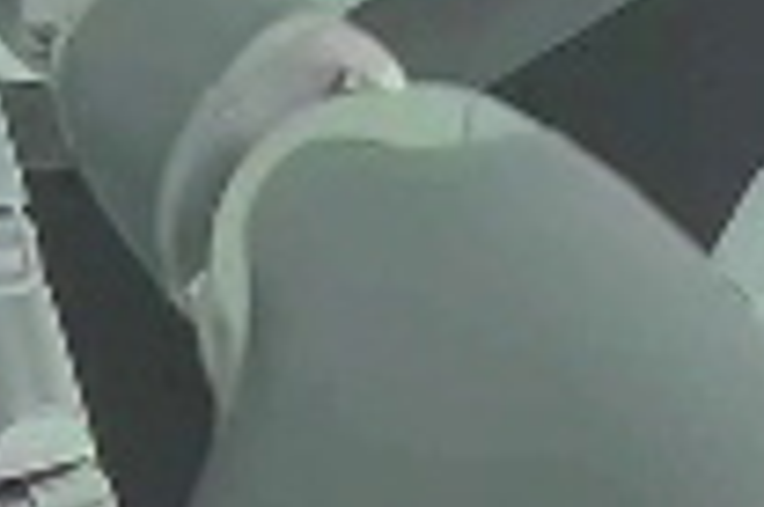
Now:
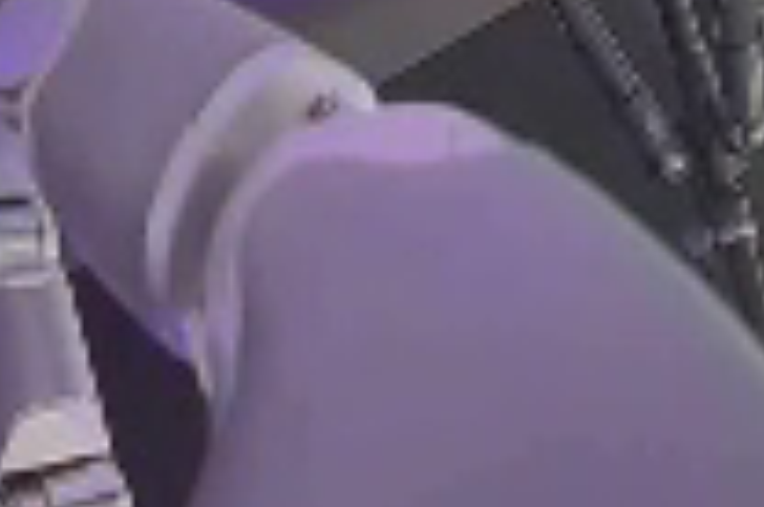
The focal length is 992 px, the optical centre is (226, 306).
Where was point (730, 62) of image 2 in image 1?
out of view
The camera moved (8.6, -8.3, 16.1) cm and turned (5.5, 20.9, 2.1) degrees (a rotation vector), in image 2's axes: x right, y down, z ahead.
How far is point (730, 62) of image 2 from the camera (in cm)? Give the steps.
Same point in image 1: out of view, so can't triangulate
Depth by eye ~ 63.6 cm
